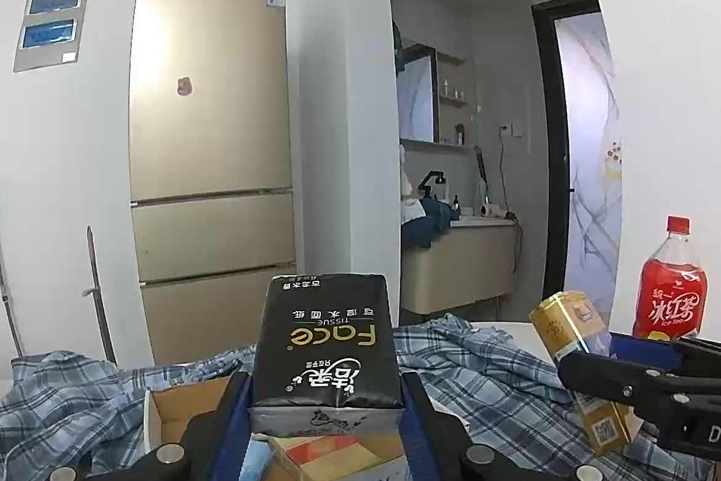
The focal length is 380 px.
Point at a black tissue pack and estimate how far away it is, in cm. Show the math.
Location: (326, 374)
Edges: (255, 357), (394, 352)
Span in the image = √((394 - 255)² + (357 - 352)²) = 139 px
Physical span ≈ 4.4 cm
Distance = focal length · physical span / span in the image = 380 · 4.4 / 139 = 12.0 cm
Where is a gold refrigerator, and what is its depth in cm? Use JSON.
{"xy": [210, 144], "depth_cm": 106.9}
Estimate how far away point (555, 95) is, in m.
1.630
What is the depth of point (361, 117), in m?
1.353
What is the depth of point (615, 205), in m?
1.477
